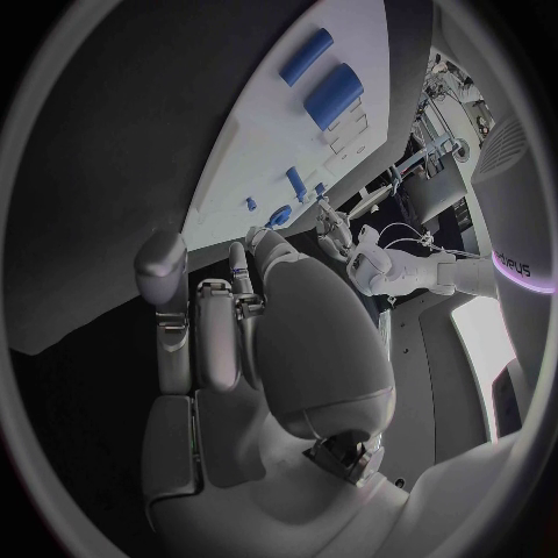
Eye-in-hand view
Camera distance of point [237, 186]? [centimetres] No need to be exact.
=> It's 18 cm away.
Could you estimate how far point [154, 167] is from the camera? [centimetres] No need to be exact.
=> 11 cm from the camera.
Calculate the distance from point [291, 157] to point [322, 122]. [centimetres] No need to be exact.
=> About 7 cm.
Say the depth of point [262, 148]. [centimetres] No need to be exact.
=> Roughly 15 cm.
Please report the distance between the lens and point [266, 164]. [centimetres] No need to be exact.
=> Depth: 18 cm.
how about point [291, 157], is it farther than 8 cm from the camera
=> yes
